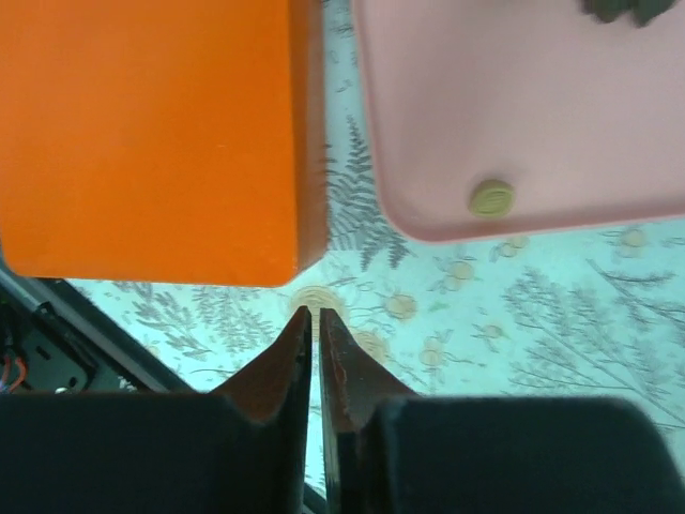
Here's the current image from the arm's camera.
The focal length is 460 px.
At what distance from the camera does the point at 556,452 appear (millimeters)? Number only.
32
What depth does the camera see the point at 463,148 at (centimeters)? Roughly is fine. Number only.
27
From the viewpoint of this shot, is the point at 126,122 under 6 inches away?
No.
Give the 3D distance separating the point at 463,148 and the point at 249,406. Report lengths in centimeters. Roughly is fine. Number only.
23
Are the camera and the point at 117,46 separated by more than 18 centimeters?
Yes.
